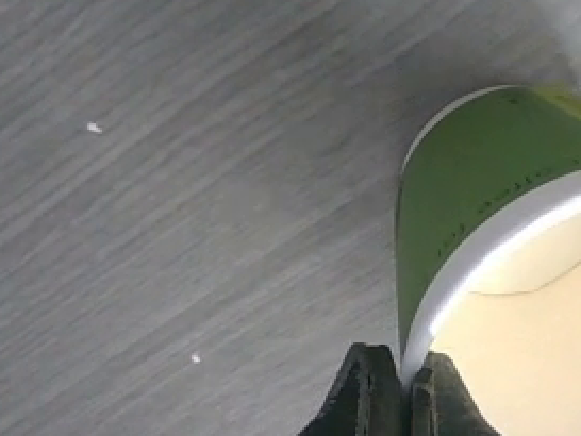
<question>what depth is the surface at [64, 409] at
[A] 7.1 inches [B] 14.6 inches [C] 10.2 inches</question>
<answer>[C]</answer>
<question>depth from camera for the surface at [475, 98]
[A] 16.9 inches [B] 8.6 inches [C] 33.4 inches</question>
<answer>[B]</answer>
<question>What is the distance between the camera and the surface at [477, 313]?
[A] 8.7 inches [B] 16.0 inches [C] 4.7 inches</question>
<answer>[A]</answer>
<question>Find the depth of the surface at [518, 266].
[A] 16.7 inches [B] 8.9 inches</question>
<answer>[B]</answer>
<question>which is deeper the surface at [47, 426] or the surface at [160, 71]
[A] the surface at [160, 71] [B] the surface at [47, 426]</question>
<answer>[B]</answer>
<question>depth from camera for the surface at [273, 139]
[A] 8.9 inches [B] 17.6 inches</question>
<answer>[A]</answer>
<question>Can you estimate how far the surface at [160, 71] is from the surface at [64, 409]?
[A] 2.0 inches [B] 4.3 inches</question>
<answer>[B]</answer>
